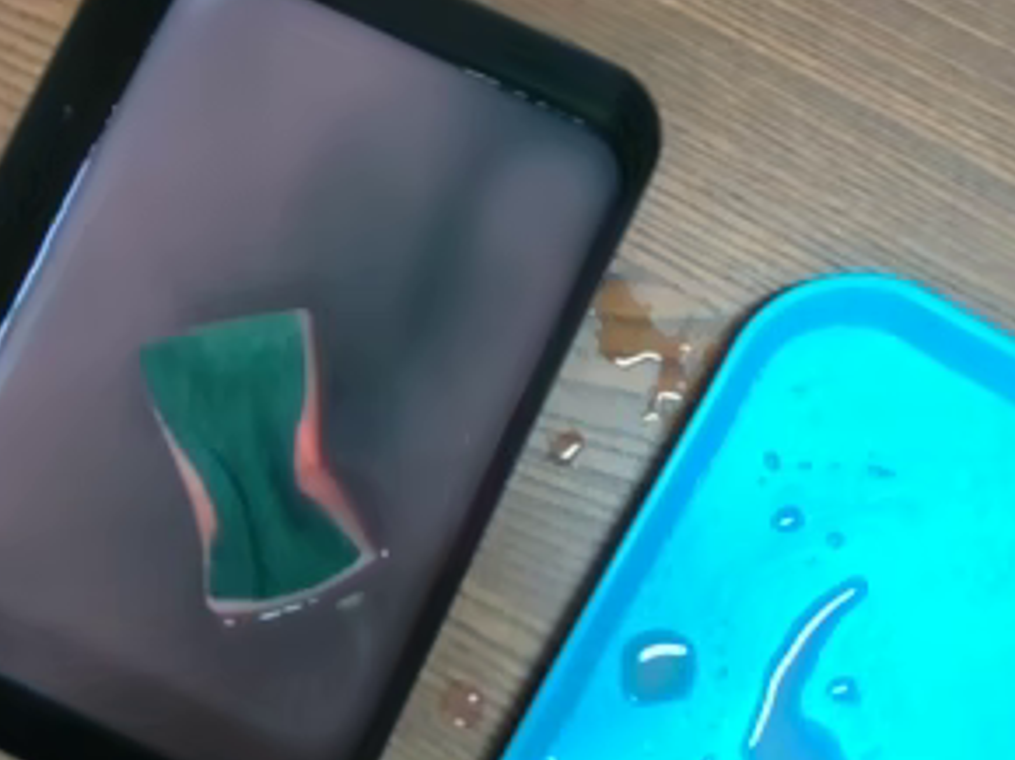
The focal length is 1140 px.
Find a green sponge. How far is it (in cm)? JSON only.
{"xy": [236, 369], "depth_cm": 35.7}
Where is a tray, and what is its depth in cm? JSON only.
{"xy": [960, 586], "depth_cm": 38.3}
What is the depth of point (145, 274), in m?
0.389
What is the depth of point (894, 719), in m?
0.378
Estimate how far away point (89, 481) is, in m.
0.382
